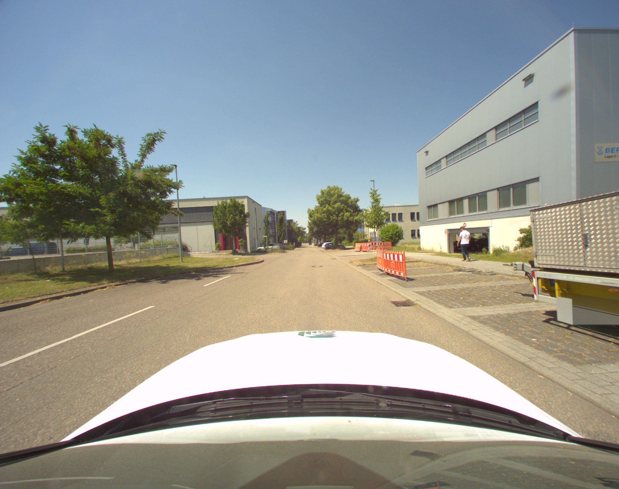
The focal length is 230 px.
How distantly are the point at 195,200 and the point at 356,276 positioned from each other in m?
37.1

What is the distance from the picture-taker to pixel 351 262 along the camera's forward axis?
17.1 m

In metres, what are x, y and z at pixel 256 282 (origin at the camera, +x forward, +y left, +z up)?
(10.09, 2.50, -1.69)

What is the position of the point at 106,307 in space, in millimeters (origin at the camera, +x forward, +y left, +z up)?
(6461, 5791, -1766)

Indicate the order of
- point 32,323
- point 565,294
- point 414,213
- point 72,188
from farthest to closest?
point 414,213
point 72,188
point 32,323
point 565,294

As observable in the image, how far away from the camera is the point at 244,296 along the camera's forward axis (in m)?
7.34

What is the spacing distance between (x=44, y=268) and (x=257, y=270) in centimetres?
1028

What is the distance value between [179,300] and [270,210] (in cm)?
5580

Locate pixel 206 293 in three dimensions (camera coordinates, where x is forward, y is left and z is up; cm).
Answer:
(815, 376, -173)

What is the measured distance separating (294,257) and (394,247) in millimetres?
13961

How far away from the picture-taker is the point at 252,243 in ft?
137

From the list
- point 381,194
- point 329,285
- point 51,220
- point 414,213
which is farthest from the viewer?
point 414,213

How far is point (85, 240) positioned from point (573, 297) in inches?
581

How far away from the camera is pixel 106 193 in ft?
34.4

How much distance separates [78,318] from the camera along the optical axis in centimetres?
536

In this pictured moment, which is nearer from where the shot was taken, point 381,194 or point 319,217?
point 381,194

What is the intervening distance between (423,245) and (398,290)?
86.1 ft

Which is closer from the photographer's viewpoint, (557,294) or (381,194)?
(557,294)

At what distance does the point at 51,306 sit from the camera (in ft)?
21.8

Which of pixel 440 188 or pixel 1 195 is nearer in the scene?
pixel 1 195

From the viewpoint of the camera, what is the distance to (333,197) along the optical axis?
130 feet

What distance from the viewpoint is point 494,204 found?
1862cm

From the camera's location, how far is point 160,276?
39.3 ft
